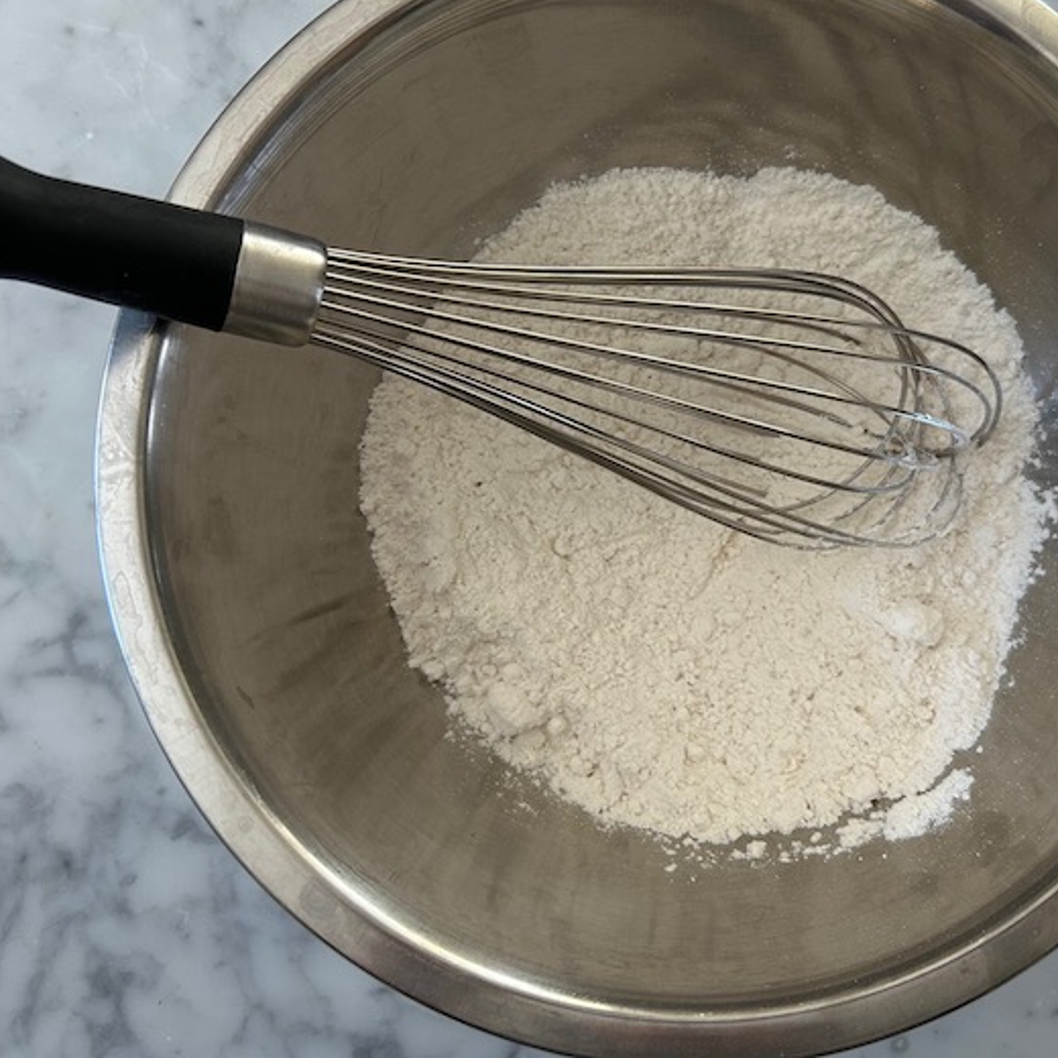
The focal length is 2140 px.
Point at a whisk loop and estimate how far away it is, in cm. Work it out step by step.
Position in the image: (690, 385)
Edges: (324, 294), (977, 440)
Size in pixels = sqrt((977 - 324)^2 + (440 - 294)^2) = 669 px
Actual size ≈ 16.0 cm
Distance from the camera = focal length * actual size / size in pixels = 2140 * 16.0 / 669 = 51.2 cm
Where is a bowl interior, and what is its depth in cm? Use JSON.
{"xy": [721, 110], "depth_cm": 50.9}
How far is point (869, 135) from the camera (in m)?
0.507
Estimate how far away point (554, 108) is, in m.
0.502
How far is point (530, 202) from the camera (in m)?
0.517
